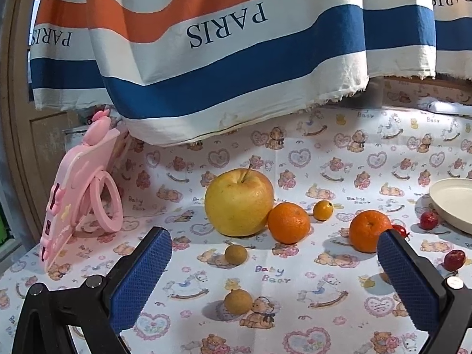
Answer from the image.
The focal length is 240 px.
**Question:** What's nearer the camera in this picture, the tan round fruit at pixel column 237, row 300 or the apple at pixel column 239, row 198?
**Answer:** That's the tan round fruit.

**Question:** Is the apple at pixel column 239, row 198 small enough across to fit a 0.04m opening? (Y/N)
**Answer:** N.

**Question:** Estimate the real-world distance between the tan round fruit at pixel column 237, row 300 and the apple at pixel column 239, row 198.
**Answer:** Roughly 0.12m.

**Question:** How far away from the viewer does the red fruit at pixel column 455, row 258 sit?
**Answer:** The camera is 0.19m from the red fruit at pixel column 455, row 258.

